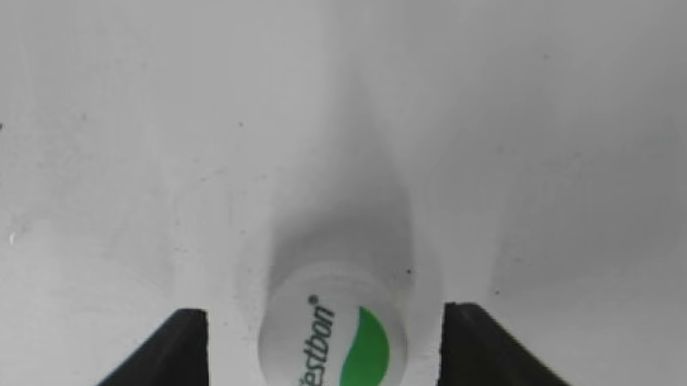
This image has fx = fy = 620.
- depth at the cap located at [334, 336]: 4.8 inches.
